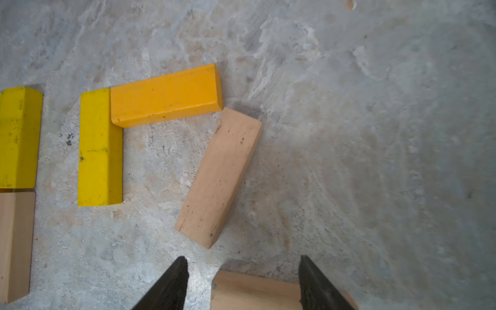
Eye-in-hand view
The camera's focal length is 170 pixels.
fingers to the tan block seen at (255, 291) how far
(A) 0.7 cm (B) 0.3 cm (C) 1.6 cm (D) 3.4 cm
D
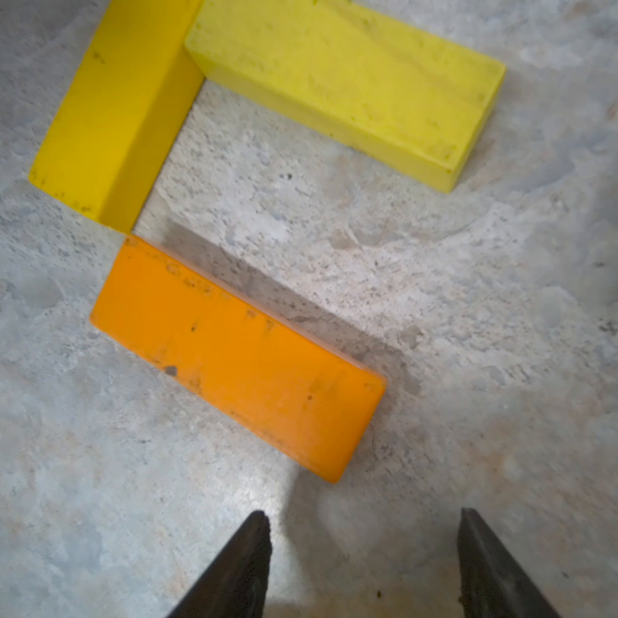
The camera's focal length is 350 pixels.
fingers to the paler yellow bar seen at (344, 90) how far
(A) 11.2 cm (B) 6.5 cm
A
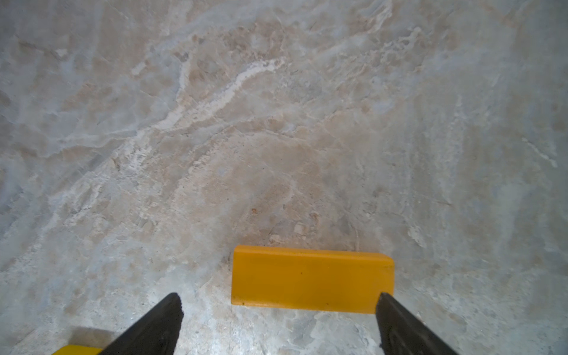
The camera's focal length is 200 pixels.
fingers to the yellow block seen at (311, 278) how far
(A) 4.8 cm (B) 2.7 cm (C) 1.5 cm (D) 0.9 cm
B
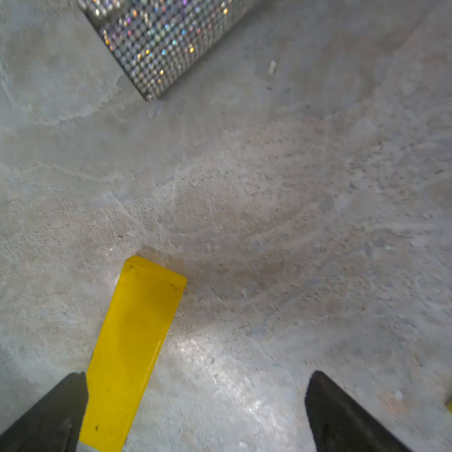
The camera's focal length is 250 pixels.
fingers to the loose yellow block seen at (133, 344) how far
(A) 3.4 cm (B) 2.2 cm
A
